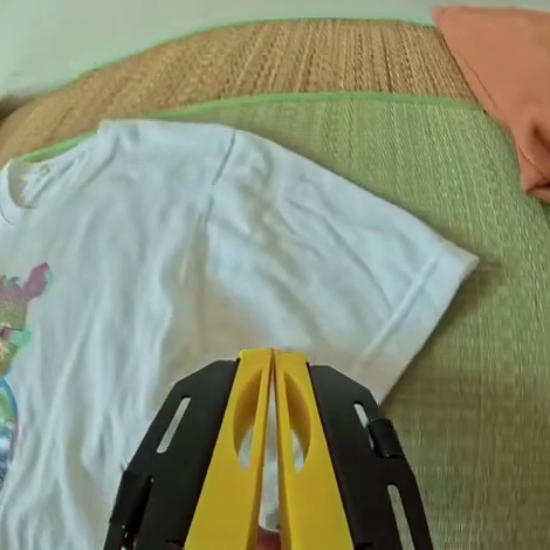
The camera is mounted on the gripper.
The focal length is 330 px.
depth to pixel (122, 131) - 32.1 centimetres
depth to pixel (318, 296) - 19.3 centimetres
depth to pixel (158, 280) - 22.1 centimetres
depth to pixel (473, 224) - 20.4 centimetres
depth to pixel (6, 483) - 15.5 centimetres
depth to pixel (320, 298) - 19.2 centimetres
